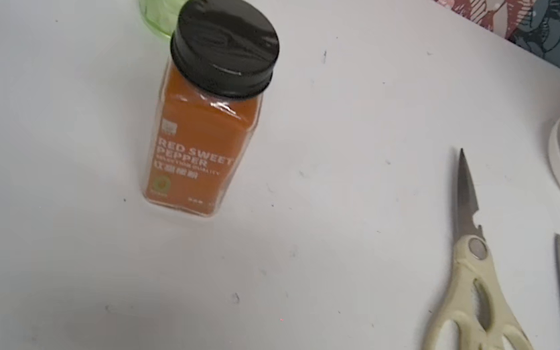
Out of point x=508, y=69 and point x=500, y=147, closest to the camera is point x=500, y=147.
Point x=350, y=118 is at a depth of 34.2 cm.
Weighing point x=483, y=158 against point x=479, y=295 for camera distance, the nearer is point x=479, y=295.
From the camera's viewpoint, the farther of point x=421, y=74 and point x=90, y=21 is point x=421, y=74.
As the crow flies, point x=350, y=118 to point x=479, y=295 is 14.7 cm.
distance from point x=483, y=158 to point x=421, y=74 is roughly 8.7 cm
